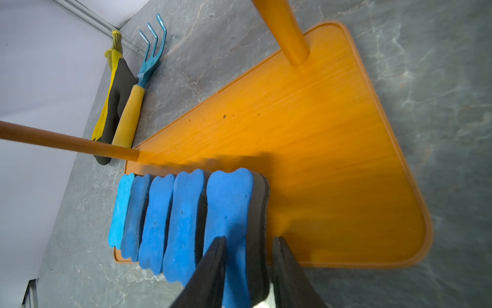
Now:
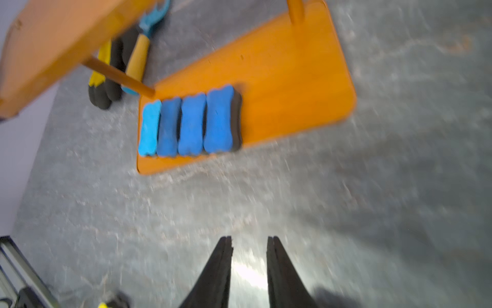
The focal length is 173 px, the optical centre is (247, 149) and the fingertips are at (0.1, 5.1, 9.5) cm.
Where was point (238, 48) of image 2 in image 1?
[221, 102]
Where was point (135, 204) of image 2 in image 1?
[112, 295]
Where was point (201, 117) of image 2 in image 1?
[165, 215]
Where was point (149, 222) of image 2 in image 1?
out of view
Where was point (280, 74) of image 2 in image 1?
[276, 148]
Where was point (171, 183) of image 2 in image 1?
[145, 280]
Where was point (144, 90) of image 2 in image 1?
[127, 155]
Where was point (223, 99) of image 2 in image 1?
[192, 192]
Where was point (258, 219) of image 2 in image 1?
out of view
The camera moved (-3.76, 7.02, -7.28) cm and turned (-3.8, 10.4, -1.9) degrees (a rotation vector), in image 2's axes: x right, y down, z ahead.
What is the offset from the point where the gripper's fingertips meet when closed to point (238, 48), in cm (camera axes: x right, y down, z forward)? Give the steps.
In image 1: (221, 102)
Lens distortion: small
Without the rotation = (221, 102) rotated by (3.8, -10.4, 1.9) degrees = (189, 86)
Disparity in x = 189 - 238 = -49 px
Pixels from centre = 189 - 247 = -58 px
Depth = (focal length * move right - pixels from centre * move ahead) / disparity = (173 * (-3.76) - (-58) * (-7.28)) / (-49) = (-650.48 - 422.24) / (-49) = -1072.72 / (-49) = 21.9 cm
Right of the camera ≈ -1.1 cm
Down from the camera ≈ -12.0 cm
From the fingertips = (right, down, depth) - fingertips = (-1.1, -12.0, 21.9) - (0.1, 5.1, 9.5) = (-1.2, -17.1, 12.4) cm
Between the fingers? no
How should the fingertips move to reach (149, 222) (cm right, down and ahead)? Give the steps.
In image 1: out of view, so can't triangulate
Depth ≈ 24.3 cm
Right of the camera ≈ -13.9 cm
Down from the camera ≈ 9.6 cm
From the fingertips = (right, down, depth) - fingertips = (-13.9, 9.6, 24.3) - (0.1, 5.1, 9.5) = (-14.0, 4.5, 14.8) cm
Between the fingers? no
